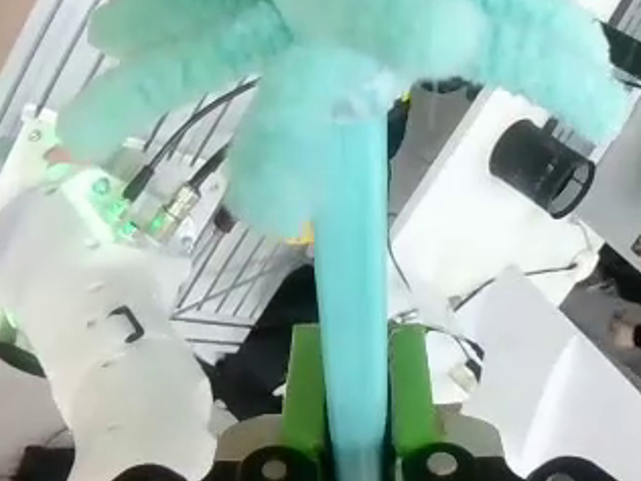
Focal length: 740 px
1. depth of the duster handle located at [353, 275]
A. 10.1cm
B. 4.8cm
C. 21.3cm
A
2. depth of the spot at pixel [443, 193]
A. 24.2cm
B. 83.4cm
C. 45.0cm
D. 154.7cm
B
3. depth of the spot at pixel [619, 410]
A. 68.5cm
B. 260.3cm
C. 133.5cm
A
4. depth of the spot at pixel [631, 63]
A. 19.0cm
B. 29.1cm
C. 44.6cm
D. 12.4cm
C
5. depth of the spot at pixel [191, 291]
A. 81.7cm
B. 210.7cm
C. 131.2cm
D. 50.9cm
A
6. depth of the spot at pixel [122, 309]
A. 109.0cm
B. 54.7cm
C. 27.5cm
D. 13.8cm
B
